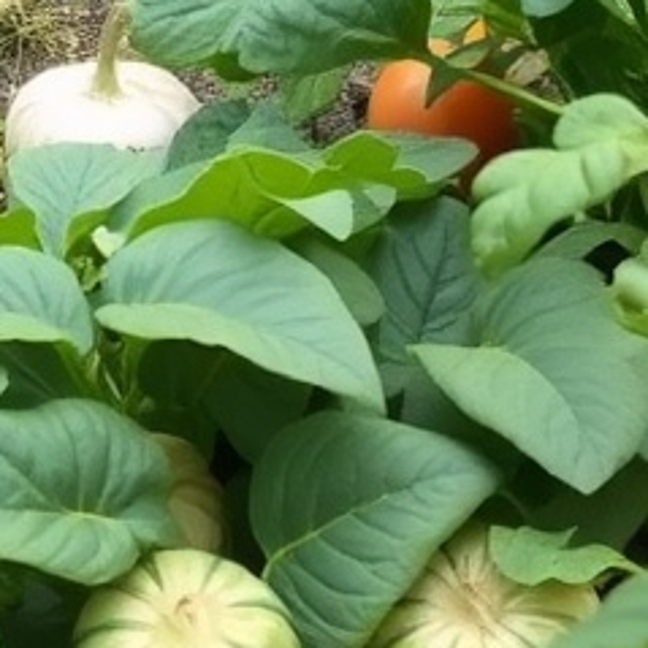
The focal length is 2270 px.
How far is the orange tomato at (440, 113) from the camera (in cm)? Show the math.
Edges: (369, 87), (517, 134)
Actual span ≈ 13.6 cm
Apparent span = √((517 − 369)² + (134 − 87)²) = 155 px
Depth = focal length × actual span / apparent span = 2270 × 13.6 / 155 = 199.2 cm
